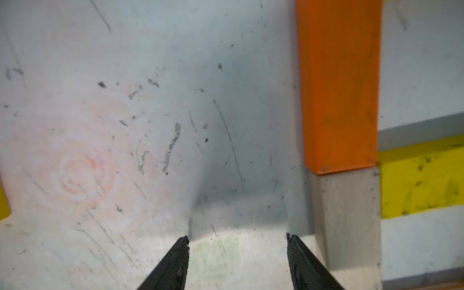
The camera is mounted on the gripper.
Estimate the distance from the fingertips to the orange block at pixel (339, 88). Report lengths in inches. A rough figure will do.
4
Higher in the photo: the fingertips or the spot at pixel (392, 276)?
the fingertips
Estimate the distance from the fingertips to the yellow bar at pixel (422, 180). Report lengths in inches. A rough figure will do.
4
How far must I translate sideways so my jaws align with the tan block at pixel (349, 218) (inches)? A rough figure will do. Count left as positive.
-2
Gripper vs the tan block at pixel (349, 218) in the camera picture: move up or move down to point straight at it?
up
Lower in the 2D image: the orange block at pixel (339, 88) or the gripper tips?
the gripper tips
